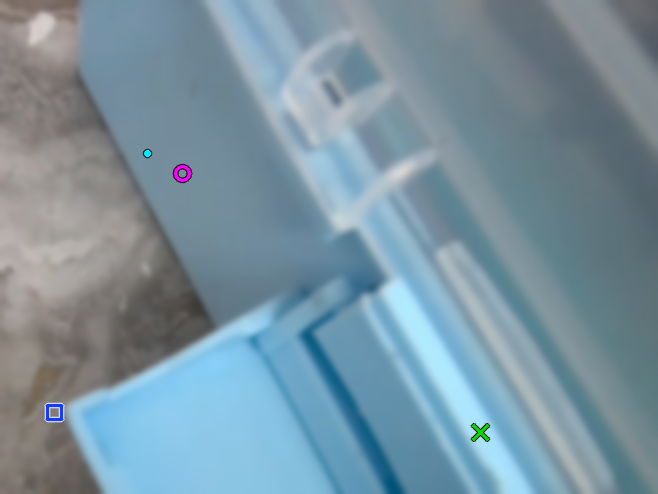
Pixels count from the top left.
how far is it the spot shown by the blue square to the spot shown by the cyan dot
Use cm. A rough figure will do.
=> approx. 7 cm
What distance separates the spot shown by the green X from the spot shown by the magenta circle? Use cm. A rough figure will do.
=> approx. 8 cm
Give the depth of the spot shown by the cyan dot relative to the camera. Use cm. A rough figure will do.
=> approx. 14 cm
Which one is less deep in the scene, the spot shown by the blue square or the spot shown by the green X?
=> the spot shown by the green X
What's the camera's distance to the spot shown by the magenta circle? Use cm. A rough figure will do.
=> approx. 12 cm
